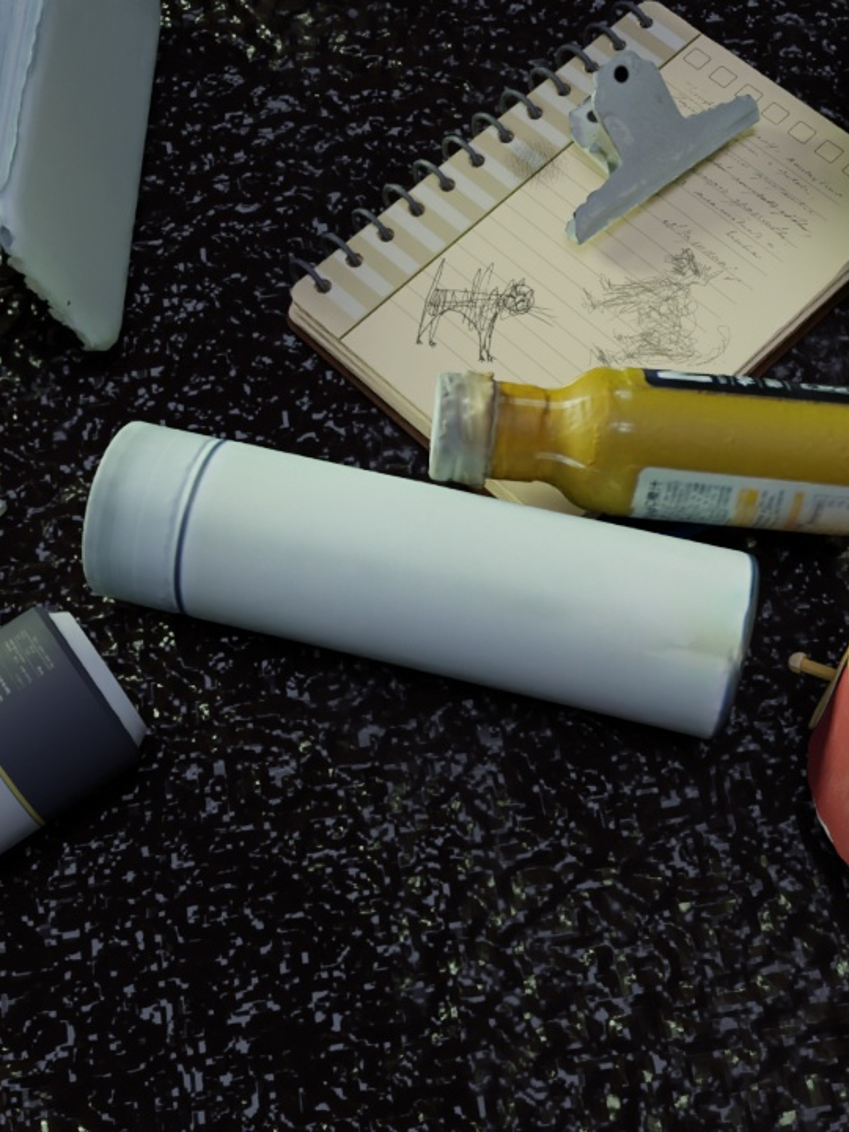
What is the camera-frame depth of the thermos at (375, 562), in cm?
50.9
